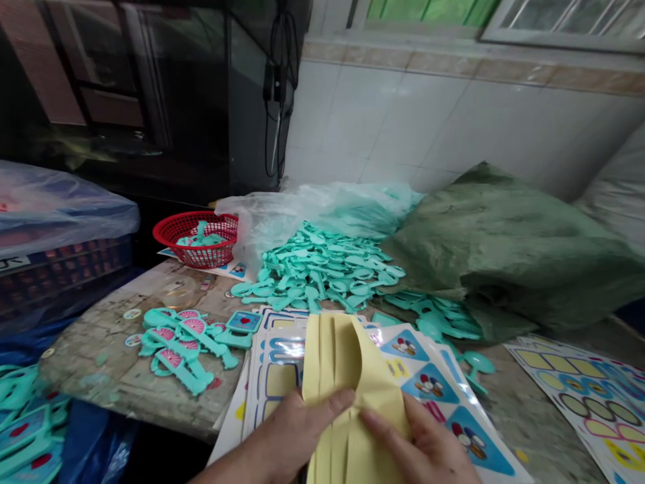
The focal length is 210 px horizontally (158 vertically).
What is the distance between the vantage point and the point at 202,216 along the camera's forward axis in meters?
0.507

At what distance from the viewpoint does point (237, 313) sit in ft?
1.211

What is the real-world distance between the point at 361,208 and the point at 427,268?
0.946ft

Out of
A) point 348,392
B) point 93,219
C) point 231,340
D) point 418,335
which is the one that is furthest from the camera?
point 93,219

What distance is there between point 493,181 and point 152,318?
1220mm

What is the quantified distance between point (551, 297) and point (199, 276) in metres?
0.760

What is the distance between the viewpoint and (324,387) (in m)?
0.226

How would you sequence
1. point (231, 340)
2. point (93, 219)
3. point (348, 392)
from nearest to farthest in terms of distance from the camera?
point (348, 392)
point (231, 340)
point (93, 219)

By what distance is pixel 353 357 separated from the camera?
23.1 cm

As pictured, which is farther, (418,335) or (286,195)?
(286,195)

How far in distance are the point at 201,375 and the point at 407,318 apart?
401 mm

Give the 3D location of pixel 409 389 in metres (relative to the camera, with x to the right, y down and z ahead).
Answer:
(0.117, 0.267, 0.296)

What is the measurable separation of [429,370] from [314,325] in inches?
7.66

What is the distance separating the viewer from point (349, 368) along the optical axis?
22.9 cm

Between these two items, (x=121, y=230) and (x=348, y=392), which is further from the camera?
(x=121, y=230)

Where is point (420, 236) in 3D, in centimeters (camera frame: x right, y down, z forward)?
(24.6, -1.8, 58.0)

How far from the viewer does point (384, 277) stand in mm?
531

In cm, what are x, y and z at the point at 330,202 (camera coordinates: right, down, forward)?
(1.6, -13.6, 55.4)

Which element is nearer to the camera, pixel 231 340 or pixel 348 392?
pixel 348 392

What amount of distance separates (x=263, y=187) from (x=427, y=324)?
0.948 metres

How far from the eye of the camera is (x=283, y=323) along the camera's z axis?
36.5 cm

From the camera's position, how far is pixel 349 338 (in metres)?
0.244

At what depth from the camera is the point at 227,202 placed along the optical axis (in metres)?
0.453
